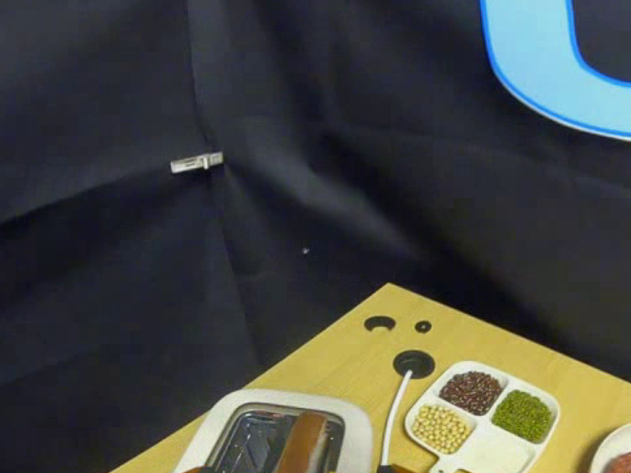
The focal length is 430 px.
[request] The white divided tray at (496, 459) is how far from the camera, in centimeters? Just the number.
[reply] 35.6
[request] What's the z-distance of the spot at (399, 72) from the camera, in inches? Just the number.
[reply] 23.0
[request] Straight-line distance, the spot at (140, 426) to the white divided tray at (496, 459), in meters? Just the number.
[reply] 0.743
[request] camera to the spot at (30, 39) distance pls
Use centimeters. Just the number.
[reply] 53.0
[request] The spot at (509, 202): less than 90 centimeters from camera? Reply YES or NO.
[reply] YES
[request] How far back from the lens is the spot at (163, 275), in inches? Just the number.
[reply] 32.2
